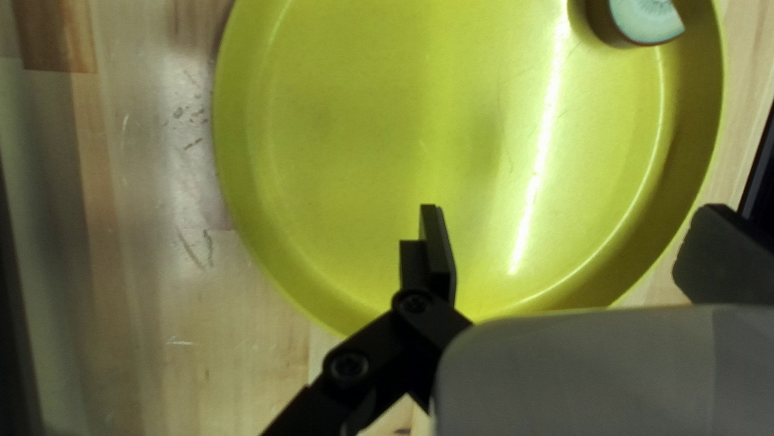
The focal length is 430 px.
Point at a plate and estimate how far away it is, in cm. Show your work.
Location: (346, 122)
Edges: (217, 168), (706, 168)
Size in pixels = 706 - 217 = 489 px
Real size ≈ 25.0 cm
Distance from the camera = focal length × real size / size in pixels = 430 × 25.0 / 489 = 22.0 cm
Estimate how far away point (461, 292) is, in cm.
25.9
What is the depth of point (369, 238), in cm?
24.5
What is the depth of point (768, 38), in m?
0.228
